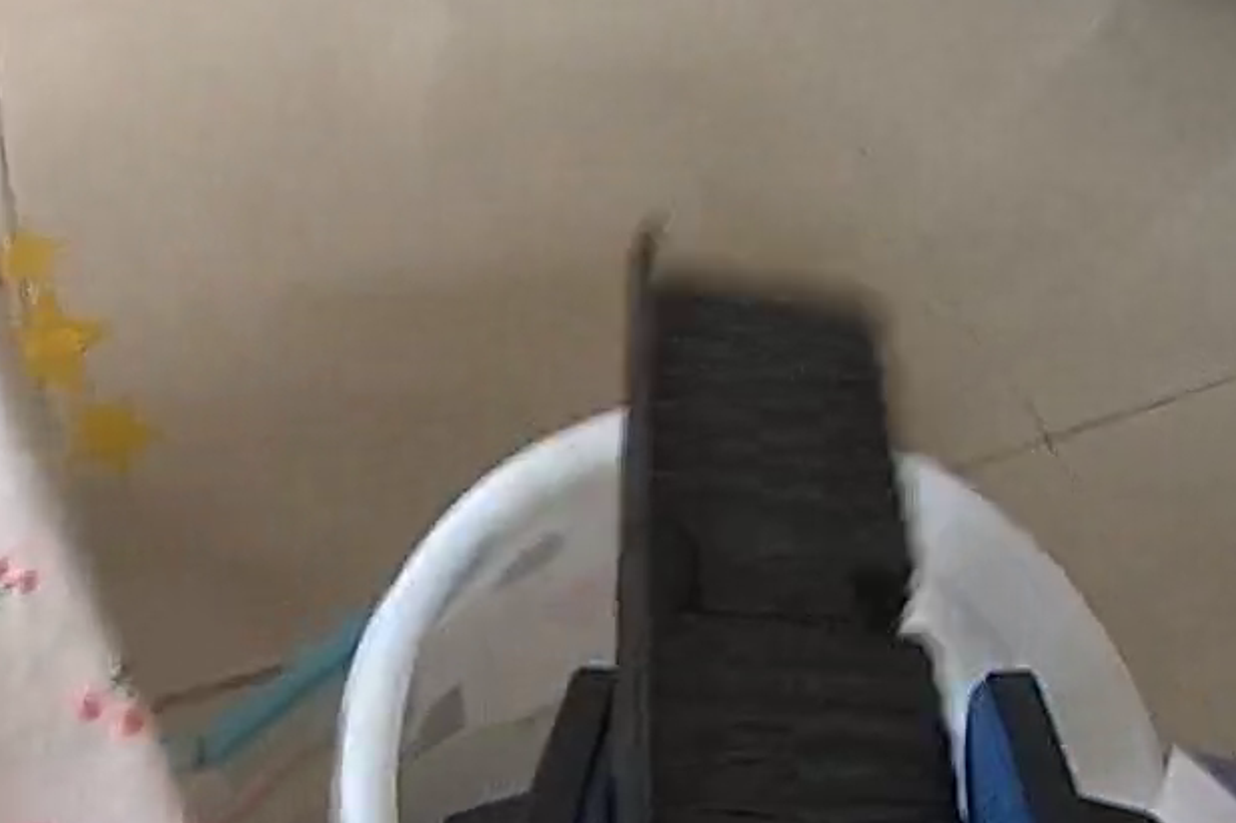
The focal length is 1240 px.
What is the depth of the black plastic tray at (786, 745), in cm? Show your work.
Real size ≈ 3.3 cm
Edge pixels: (615, 733), (954, 733)
Size in pixels = 954 - 615 = 339 px
Distance = focal length · real size / size in pixels = 1240 · 3.3 / 339 = 12.1 cm
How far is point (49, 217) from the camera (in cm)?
54.7
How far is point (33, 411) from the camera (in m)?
0.197
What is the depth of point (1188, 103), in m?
1.250
